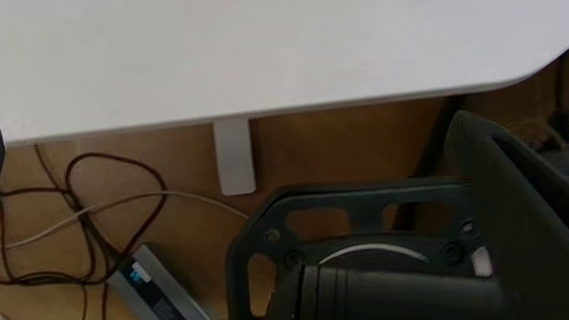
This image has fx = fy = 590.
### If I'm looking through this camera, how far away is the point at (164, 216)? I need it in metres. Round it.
1.10 metres

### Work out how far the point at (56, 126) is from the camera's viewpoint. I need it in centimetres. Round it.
34 centimetres

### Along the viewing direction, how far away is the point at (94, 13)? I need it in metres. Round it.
0.35 metres

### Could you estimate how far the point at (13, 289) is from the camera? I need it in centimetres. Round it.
111 centimetres

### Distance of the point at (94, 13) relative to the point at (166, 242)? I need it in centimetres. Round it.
80 centimetres

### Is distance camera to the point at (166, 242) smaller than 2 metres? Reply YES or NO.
YES

